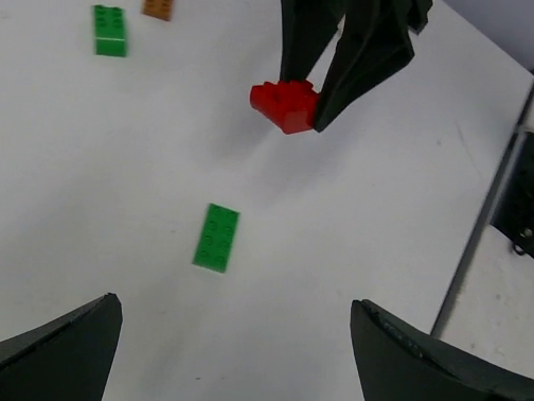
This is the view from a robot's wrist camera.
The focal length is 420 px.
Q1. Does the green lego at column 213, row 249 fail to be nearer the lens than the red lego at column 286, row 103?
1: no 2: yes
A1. 2: yes

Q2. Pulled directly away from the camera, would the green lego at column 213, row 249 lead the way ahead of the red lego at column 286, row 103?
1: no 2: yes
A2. 2: yes

